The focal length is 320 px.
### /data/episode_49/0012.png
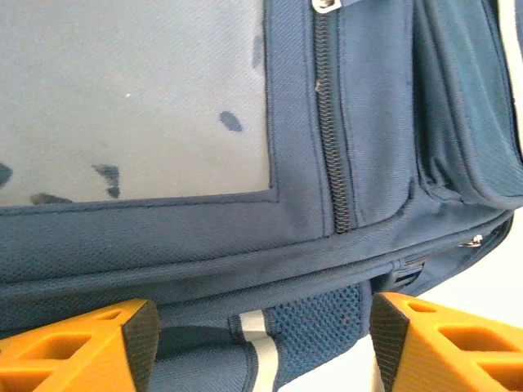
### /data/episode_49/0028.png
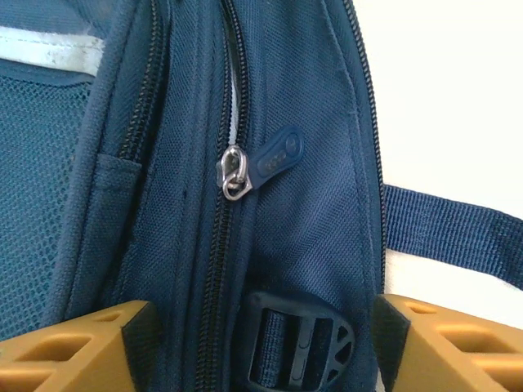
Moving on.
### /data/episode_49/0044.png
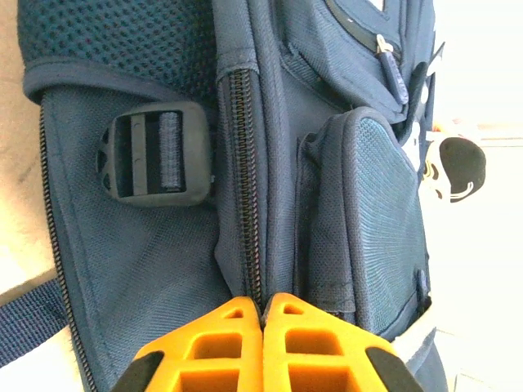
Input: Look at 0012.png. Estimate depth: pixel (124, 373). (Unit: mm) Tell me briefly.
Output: It's roughly 74 millimeters from the lens.
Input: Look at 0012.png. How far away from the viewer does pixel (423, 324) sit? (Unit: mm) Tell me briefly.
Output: I'd estimate 70 millimeters.
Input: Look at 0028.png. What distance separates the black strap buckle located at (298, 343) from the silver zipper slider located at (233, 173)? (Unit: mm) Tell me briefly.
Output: About 60 millimeters, straight-line.
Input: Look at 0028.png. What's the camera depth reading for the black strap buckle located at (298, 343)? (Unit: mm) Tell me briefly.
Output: Somewhere near 105 millimeters.
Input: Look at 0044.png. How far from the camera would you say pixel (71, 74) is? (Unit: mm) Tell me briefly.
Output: I'd estimate 104 millimeters.
